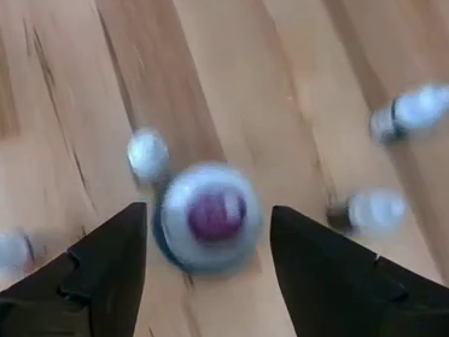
- Turned upside down by a half turn, would the image show the white-capped bottle seen at column 418, row 109 in its right half? Answer in JSON.
- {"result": "no"}
- After mirroring the image horizontally, which of the two has the larger x coordinate, the white-capped bottle seen at column 418, row 109 or the white cap seen at column 147, row 147? Answer in JSON.
- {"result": "the white cap"}
